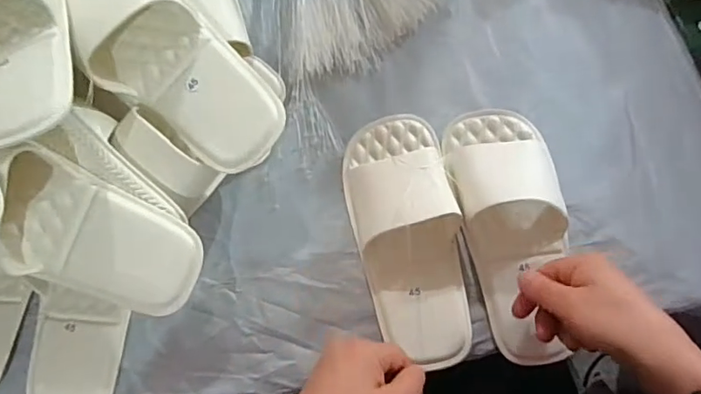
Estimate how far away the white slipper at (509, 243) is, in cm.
47.5
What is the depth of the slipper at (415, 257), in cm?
47.4
